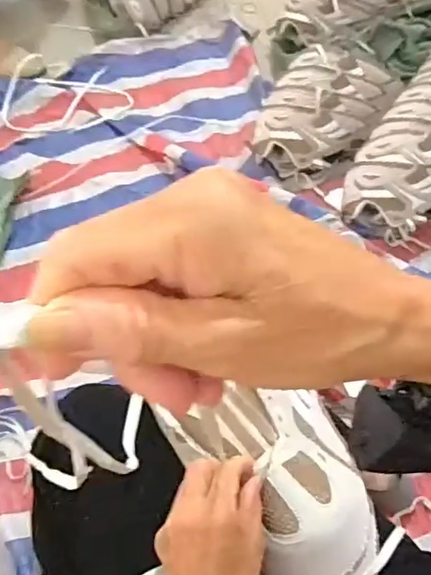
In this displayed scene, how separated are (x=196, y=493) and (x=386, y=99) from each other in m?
0.941

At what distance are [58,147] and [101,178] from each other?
5.49 inches

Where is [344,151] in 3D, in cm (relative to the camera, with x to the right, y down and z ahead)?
(26.4, -26.8, 106.2)

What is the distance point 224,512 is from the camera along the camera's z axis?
1.127ft

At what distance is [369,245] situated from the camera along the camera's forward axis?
0.910 metres

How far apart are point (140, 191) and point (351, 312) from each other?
3.338 ft

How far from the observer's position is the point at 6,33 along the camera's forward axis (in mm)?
1454

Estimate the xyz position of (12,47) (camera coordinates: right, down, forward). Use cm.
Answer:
(-44.8, -54.2, 137.7)

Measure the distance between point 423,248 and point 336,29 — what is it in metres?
0.571

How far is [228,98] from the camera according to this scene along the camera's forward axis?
49.01 inches

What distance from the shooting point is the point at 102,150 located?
1173mm

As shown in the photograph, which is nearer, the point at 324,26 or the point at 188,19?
the point at 324,26

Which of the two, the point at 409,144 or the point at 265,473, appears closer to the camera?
the point at 265,473

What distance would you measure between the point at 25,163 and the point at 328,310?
1.123 metres

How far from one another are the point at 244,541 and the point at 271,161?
2.886 ft

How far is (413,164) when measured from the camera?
34.62 inches

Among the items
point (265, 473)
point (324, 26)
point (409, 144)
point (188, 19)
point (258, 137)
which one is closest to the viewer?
point (265, 473)

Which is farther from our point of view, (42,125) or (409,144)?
(42,125)

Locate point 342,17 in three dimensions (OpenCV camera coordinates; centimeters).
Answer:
(28.9, -59.2, 120.7)

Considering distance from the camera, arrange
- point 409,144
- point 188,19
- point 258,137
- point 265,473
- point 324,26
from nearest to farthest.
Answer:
1. point 265,473
2. point 409,144
3. point 258,137
4. point 324,26
5. point 188,19

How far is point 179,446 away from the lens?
17.34 inches

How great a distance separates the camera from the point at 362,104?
3.336ft

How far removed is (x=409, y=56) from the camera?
114.3 centimetres
